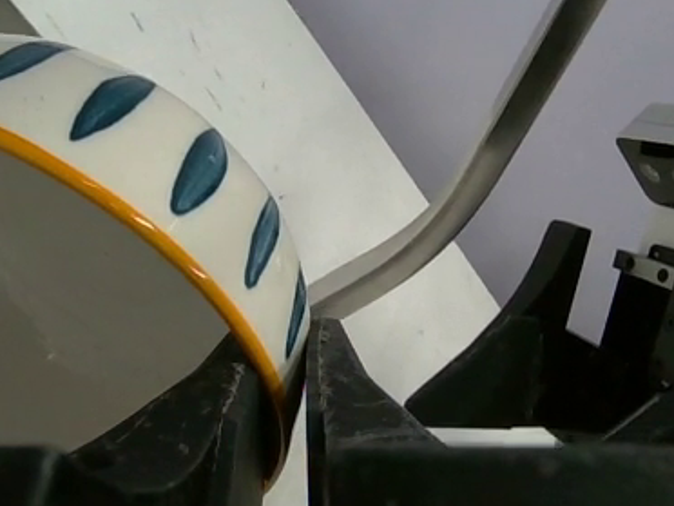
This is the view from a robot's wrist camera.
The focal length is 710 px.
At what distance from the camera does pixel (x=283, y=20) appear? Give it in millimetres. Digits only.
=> 550
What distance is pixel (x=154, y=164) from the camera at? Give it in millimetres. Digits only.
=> 113
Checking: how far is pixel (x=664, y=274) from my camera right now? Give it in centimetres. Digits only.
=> 30.4
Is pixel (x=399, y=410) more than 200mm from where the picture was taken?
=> no
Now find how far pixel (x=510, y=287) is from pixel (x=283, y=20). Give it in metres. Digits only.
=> 0.313
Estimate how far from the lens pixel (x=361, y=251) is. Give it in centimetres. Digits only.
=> 47.6
